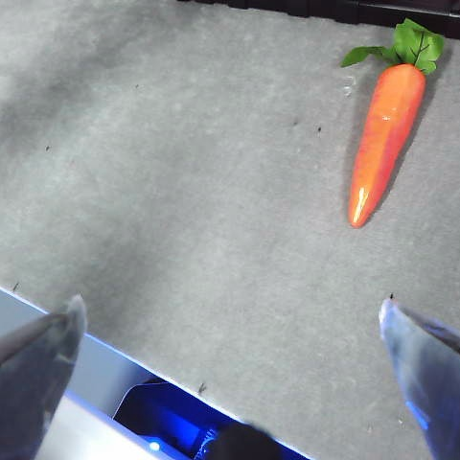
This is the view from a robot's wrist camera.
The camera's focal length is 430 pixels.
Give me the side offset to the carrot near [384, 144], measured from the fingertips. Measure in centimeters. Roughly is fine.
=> 12 centimeters to the right to line up with the carrot near [384, 144].
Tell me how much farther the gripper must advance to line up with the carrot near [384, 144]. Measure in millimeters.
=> Close to 229 millimeters.
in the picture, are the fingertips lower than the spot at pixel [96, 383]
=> No.
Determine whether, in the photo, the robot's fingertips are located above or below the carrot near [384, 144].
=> The robot's fingertips appear below the carrot near [384, 144] in the photo.
